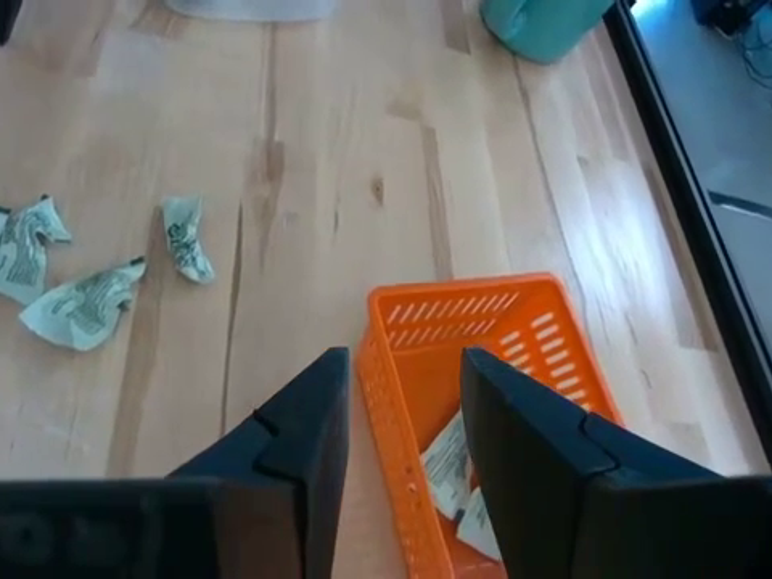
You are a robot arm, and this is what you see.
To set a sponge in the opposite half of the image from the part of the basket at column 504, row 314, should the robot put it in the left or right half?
left
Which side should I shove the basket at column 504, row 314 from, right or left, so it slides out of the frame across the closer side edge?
left
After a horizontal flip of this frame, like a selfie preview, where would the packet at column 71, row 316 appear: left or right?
right
